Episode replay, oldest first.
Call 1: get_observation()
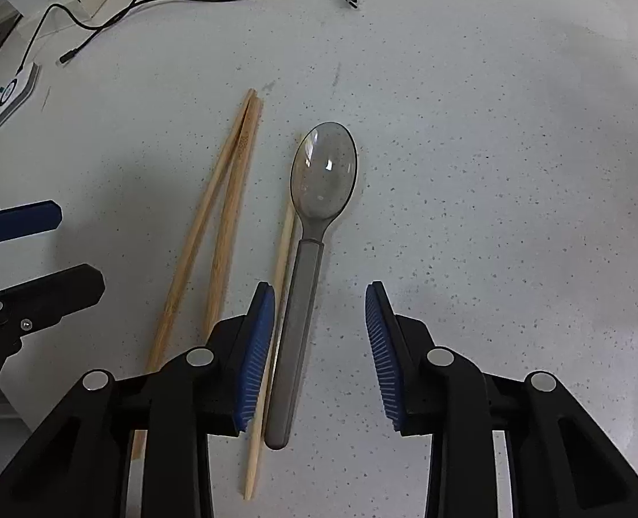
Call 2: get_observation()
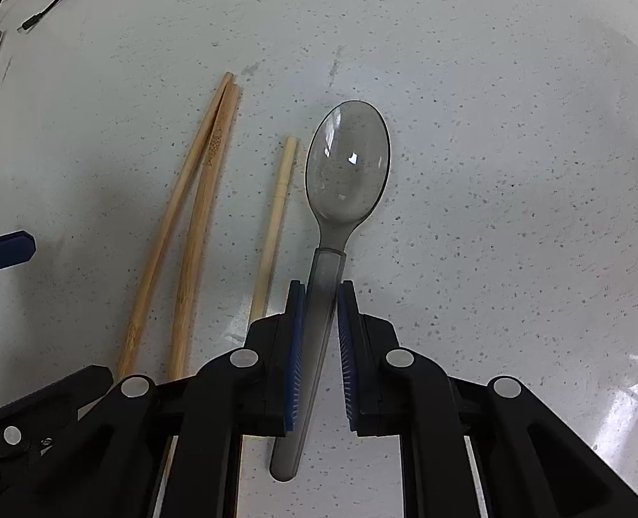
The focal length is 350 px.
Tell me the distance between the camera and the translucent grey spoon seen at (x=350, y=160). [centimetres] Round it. 13 centimeters
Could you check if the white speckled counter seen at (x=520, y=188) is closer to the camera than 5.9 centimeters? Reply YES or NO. NO
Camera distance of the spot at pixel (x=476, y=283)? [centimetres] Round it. 13 centimeters
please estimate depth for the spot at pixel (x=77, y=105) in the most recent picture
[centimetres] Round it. 17 centimeters
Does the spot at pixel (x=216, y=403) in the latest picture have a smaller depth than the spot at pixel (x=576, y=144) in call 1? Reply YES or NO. YES
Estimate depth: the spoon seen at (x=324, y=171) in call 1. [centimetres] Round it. 16 centimeters
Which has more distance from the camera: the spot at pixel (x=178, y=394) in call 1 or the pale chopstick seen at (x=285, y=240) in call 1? the pale chopstick seen at (x=285, y=240) in call 1
